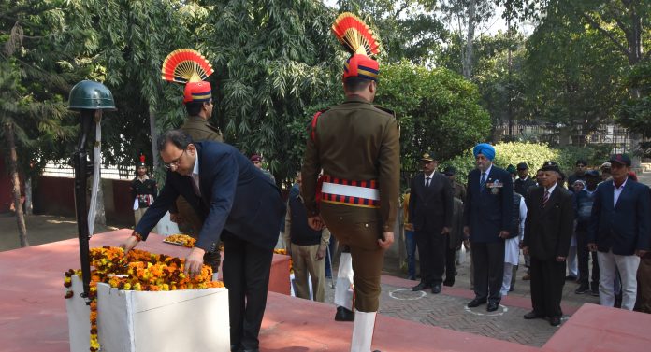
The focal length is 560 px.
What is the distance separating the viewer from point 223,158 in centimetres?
317

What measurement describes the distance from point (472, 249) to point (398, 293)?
5.02 feet

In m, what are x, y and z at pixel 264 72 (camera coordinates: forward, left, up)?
(11.88, 1.30, 2.20)

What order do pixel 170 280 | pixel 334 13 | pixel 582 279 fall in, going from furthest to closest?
pixel 334 13 → pixel 582 279 → pixel 170 280

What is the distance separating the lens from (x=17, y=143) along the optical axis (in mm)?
12359

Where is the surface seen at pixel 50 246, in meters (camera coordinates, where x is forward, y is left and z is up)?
(7.13, 3.51, -0.91)

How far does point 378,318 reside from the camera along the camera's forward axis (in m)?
4.20

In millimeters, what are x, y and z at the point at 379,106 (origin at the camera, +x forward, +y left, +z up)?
(3215, -309, 398)

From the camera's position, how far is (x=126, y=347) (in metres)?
2.76

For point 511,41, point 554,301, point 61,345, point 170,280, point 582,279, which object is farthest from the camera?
point 511,41

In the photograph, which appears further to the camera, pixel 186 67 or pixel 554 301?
pixel 554 301

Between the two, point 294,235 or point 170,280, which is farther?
point 294,235

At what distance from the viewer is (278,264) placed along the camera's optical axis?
6219mm

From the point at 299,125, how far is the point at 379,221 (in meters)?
8.70

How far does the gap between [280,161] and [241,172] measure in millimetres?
9301

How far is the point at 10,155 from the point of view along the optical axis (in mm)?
11664

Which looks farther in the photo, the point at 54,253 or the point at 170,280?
the point at 54,253

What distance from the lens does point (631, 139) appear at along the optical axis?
28.7 meters

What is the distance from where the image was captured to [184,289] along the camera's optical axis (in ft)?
9.48

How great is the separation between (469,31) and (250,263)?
23.2 m

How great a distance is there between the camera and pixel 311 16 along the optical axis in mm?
12227

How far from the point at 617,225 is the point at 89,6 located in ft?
36.2

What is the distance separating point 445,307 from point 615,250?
2.04 m
